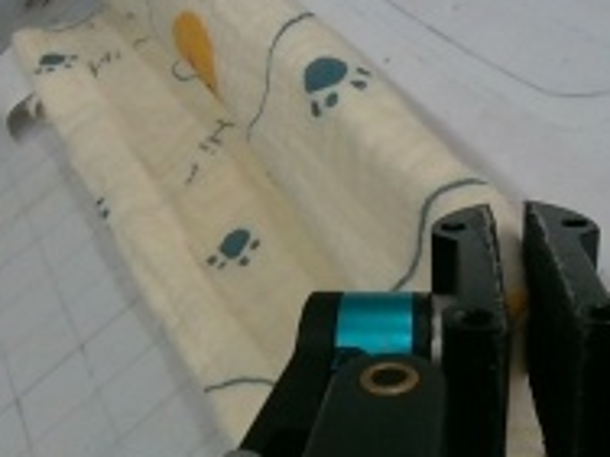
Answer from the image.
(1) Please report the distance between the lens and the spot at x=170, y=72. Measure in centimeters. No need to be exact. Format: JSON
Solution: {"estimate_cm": 29}
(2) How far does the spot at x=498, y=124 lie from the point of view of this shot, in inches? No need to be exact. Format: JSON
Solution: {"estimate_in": 8}
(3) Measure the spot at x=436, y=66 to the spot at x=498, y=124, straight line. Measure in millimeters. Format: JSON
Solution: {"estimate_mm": 36}
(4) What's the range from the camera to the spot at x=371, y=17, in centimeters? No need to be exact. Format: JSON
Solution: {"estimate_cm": 25}
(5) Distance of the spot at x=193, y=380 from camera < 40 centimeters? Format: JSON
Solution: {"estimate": true}
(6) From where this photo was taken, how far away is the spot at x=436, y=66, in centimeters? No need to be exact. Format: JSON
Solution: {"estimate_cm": 22}
